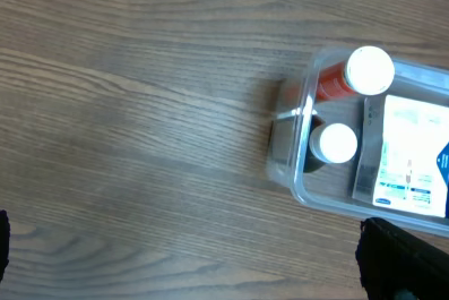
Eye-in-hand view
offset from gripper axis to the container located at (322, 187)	right: 14.8 cm and down: 17.8 cm
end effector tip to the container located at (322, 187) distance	33.1 cm
